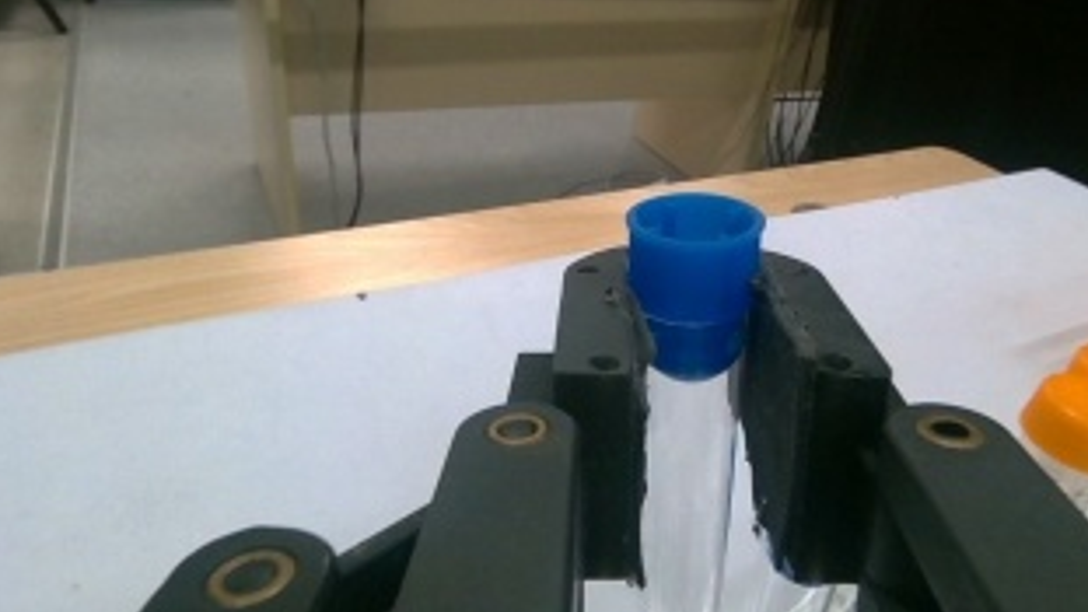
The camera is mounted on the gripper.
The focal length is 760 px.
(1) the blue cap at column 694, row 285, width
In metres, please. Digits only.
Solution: 0.016
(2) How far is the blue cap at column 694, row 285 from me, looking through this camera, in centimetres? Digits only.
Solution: 9.5
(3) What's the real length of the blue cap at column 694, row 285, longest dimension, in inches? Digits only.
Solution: 1.0
